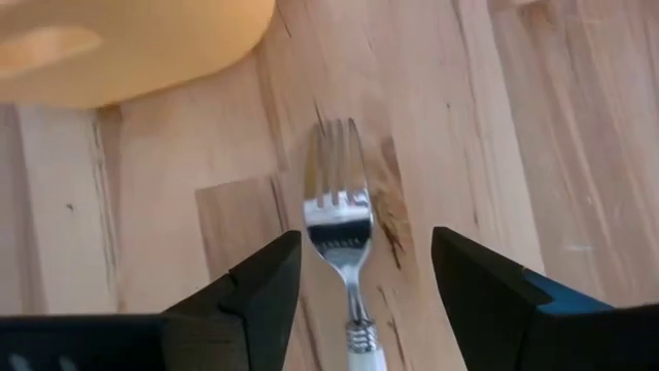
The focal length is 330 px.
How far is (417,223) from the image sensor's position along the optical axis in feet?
0.418

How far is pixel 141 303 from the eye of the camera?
149 millimetres

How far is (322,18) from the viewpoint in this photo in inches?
5.35

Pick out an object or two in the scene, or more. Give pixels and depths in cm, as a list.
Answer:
- white-handled fork (340, 221): 11.4 cm

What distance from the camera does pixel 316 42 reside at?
0.136m

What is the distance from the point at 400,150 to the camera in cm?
12.9

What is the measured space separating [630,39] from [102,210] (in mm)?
222

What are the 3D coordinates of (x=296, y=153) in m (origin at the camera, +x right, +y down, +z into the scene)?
(-0.016, -0.014, 0.137)

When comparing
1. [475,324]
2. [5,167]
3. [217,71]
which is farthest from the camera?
[5,167]

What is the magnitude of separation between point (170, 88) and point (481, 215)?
140mm

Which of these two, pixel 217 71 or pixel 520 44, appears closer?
pixel 520 44

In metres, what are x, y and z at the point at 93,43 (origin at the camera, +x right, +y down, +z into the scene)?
(-0.066, -0.039, 0.090)

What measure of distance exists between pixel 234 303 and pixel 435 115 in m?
0.099

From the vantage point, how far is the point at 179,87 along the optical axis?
147mm

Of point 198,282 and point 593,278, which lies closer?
point 593,278

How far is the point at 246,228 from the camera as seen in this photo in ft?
0.460

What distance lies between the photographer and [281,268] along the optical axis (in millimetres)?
79
